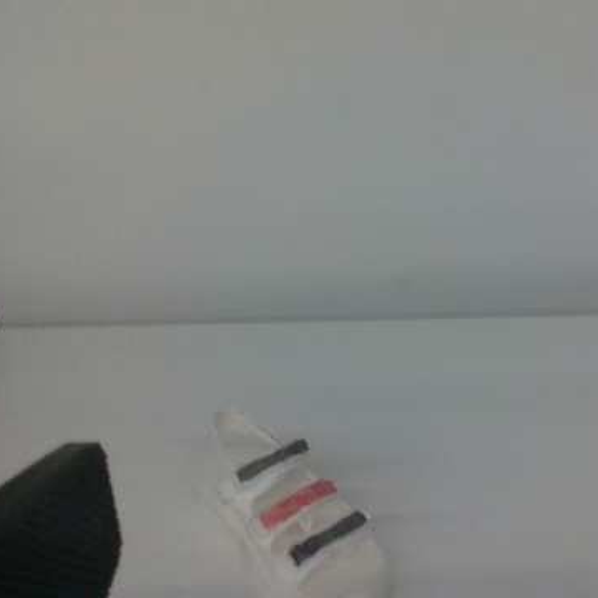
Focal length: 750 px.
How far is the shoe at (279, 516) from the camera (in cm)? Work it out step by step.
True size: about 5.0 cm
Edge pixels: (238, 542), (335, 483)
Apparent size = sqrt((335 - 238)^2 + (542 - 483)^2) = 114 px
Distance from the camera = focal length * true size / apparent size = 750 * 5.0 / 114 = 32.9 cm
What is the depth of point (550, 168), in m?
0.625
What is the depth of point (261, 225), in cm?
63.1
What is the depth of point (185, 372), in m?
0.536
